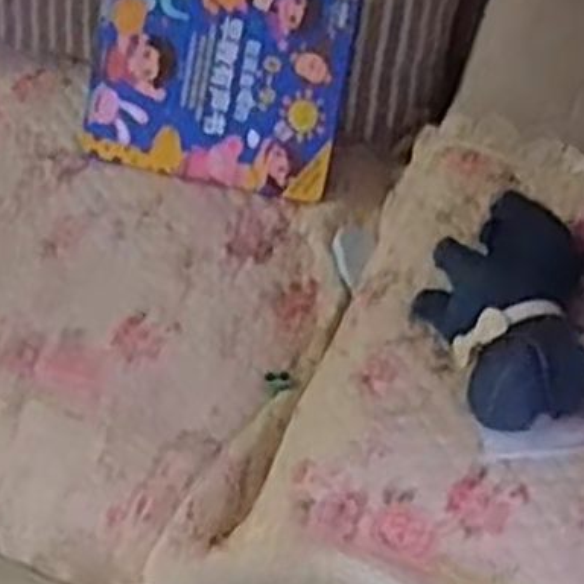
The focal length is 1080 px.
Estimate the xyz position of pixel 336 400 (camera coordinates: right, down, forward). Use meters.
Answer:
(0.042, 0.102, 1.008)

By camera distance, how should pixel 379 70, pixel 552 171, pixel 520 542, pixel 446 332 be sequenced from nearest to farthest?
1. pixel 520 542
2. pixel 446 332
3. pixel 552 171
4. pixel 379 70

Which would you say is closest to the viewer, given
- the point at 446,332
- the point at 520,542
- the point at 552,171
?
the point at 520,542

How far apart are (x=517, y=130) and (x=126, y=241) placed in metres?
0.451

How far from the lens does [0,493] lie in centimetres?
105.5

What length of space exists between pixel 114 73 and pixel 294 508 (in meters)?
0.597

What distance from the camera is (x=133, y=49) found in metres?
1.278

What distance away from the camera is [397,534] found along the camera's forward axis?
92.3 cm

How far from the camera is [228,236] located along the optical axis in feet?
4.026

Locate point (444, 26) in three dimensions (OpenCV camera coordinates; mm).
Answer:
(183, -316, 1321)

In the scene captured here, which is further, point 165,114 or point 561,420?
point 165,114

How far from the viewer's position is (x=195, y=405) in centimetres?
108.1

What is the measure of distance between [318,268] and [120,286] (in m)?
0.218

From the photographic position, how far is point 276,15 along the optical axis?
1252mm

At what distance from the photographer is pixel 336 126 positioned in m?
1.304

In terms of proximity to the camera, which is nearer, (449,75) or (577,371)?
(577,371)

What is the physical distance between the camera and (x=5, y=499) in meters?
1.053

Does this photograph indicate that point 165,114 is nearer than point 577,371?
No

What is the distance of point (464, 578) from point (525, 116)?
0.545 metres

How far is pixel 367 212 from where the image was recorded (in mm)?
1270

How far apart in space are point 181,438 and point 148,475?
4.9cm

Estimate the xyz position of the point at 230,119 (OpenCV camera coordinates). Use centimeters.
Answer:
(-7.1, -19.9, 127.0)

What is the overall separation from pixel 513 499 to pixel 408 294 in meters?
0.242
